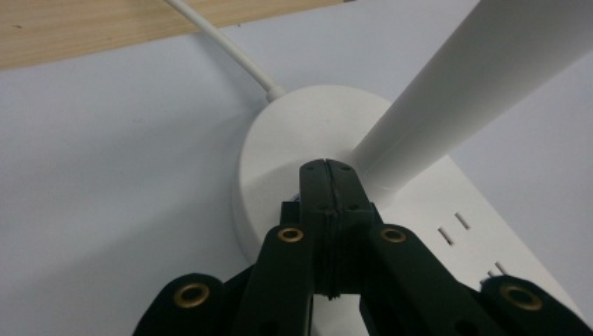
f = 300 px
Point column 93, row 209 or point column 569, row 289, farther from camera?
point column 569, row 289
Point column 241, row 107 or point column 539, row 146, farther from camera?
point column 539, row 146
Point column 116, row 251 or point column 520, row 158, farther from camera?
point column 520, row 158
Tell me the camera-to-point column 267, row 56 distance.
185 mm
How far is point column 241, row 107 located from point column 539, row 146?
215 mm
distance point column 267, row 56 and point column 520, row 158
184 mm
